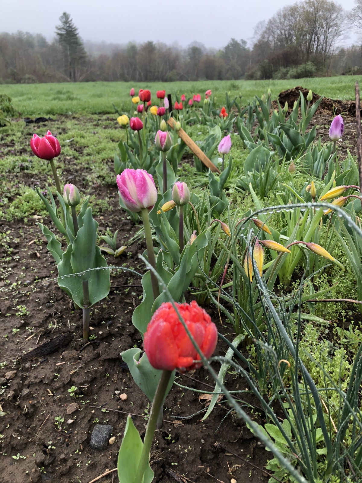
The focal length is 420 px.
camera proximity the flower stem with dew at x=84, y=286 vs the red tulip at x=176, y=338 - the red tulip
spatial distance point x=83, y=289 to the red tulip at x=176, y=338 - 39 centimetres
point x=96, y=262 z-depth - 71 centimetres
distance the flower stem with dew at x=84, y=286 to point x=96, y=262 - 5 centimetres
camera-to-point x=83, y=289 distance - 69 centimetres
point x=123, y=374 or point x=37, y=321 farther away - point x=37, y=321
